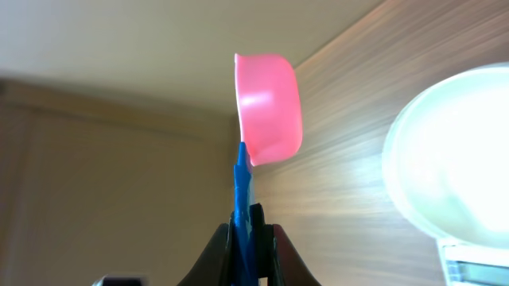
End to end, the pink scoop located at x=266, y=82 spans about 6.1 centimetres.
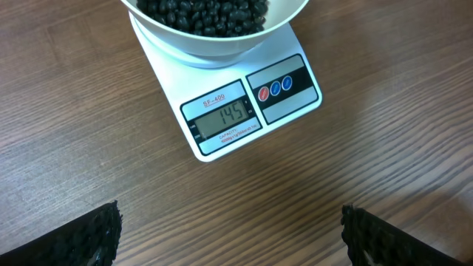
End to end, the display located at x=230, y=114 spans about 5.0 centimetres.
